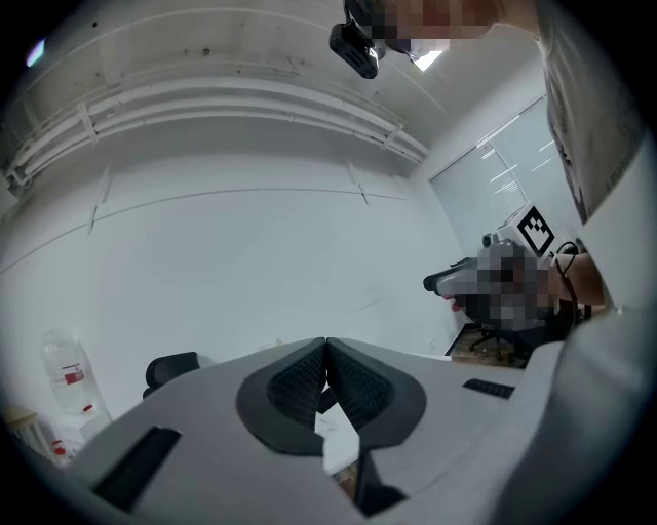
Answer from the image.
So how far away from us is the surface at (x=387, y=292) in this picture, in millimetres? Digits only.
1226
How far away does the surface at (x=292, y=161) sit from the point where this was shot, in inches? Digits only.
48.7
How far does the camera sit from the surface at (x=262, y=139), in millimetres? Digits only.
1179
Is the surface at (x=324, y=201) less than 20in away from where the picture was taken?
No
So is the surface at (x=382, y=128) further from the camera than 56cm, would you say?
Yes
